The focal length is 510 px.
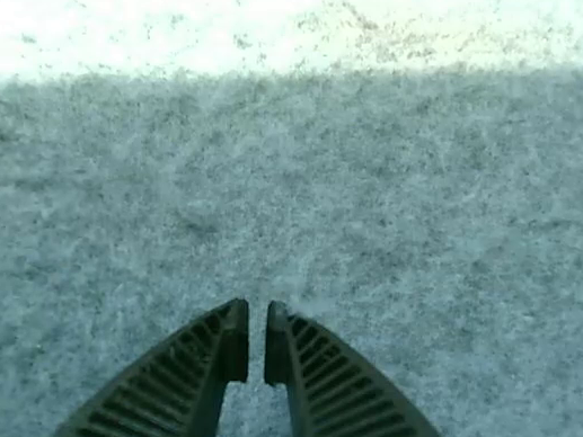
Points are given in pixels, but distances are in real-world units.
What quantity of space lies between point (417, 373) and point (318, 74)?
0.330ft

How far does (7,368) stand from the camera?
0.472 ft

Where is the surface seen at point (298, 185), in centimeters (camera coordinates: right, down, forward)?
(0.2, -1.1, 16.1)

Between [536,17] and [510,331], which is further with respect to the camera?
[536,17]

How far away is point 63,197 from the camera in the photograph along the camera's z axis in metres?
0.158

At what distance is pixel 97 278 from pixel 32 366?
3.0cm

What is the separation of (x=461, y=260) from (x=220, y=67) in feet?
0.332

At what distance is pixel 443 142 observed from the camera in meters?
0.166

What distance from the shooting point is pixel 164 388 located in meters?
0.095

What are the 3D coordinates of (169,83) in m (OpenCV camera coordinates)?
(-0.041, -0.045, 0.171)

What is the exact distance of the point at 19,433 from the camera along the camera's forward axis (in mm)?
139

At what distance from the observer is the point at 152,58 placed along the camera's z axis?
17.4 centimetres

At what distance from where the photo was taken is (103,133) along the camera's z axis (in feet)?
0.542

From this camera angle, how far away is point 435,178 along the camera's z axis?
0.163 metres

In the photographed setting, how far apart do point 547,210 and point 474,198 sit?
2.2cm

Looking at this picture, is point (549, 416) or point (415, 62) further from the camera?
point (415, 62)

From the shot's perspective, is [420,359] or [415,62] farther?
[415,62]

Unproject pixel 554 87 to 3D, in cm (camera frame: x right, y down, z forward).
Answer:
(8.8, -4.4, 17.3)

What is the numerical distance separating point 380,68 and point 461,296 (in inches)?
3.16

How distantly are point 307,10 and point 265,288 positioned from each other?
100 mm

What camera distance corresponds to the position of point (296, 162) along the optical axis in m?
0.163
